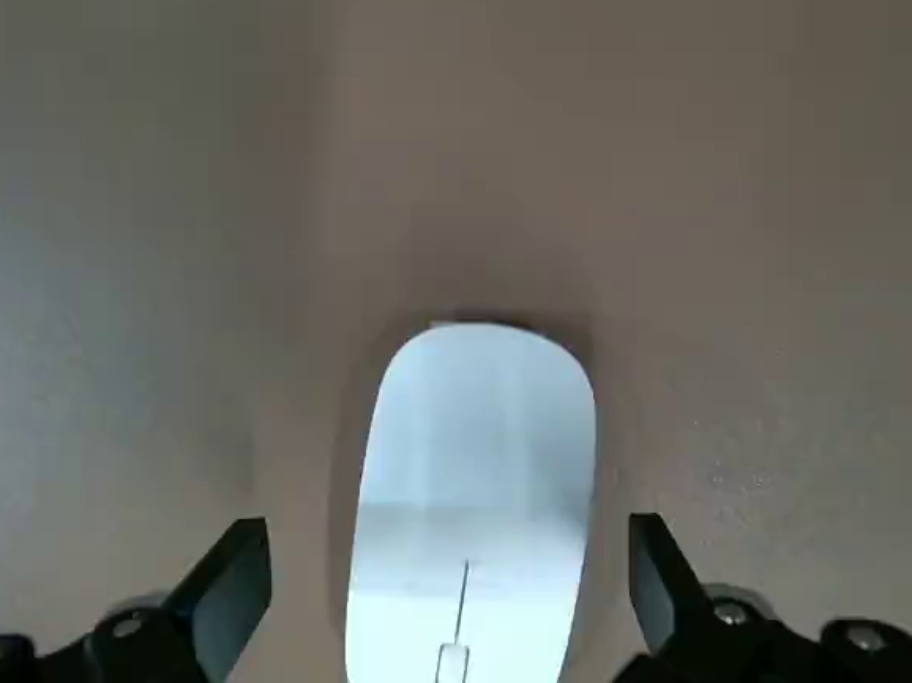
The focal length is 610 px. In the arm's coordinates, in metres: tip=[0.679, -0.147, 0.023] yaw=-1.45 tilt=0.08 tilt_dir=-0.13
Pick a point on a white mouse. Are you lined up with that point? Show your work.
White mouse: pixel (472, 494)
Where the gripper would land: (454, 521)
Error right in the image ≈ 0.005 m
Error up in the image ≈ 0.006 m
Image right, in the arm's axes = (cos(yaw), sin(yaw)) = (cos(-1.45), sin(-1.45)) = (0.121, -0.993)
Image up, in the arm's axes = (-sin(yaw), cos(yaw)) = (0.993, 0.121)
Move = error right × image right + error up × image up = 0.005 × (0.121, -0.993) + 0.006 × (0.993, 0.121) = (0.007, -0.004) m
Goal = tip + move = (0.679, -0.147) + (0.007, -0.004) = (0.686, -0.151) m
Length of the move = √(0.007² + (-0.004)²) = 0.008 m
Lined up (within 0.02 m)? 0.008 < 0.02, so yes
